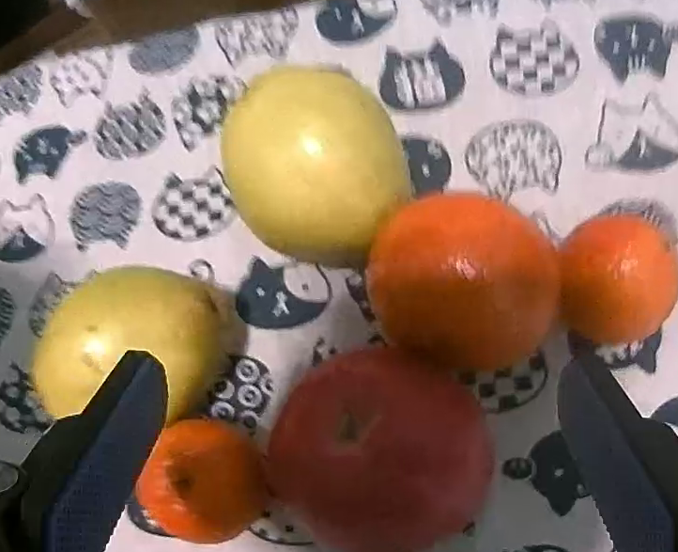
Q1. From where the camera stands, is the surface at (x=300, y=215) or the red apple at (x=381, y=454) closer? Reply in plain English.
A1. Between the surface at (x=300, y=215) and the red apple at (x=381, y=454), the one more in the foreground is the red apple at (x=381, y=454).

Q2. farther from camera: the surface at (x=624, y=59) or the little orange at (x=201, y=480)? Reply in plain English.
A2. Ranking the surface at (x=624, y=59) and the little orange at (x=201, y=480) by depth, the farther comes out as the surface at (x=624, y=59).

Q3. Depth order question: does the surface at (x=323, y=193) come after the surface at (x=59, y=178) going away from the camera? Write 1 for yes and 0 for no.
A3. 0

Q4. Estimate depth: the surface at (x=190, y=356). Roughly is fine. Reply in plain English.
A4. The camera sees the surface at (x=190, y=356) at a depth of 20 cm.

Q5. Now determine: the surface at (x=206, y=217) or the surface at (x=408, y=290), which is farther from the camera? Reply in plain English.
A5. Between the surface at (x=206, y=217) and the surface at (x=408, y=290), the one lying at greater depth is the surface at (x=206, y=217).

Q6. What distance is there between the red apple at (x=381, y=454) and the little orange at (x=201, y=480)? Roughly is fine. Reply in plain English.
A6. The real-world distance between the red apple at (x=381, y=454) and the little orange at (x=201, y=480) is approximately 6 cm.

